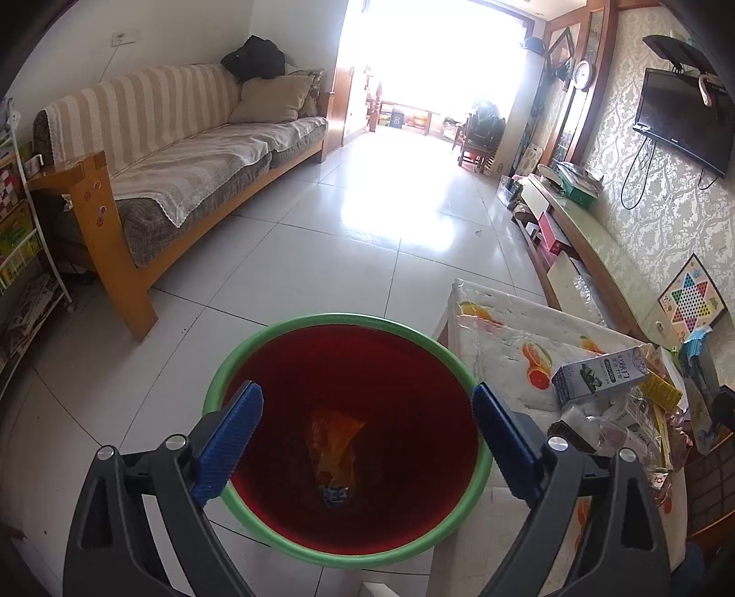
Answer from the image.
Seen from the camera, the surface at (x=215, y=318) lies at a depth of 81 cm.
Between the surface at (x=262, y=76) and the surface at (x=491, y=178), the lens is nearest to the surface at (x=262, y=76).
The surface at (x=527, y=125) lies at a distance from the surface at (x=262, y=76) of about 260 cm.
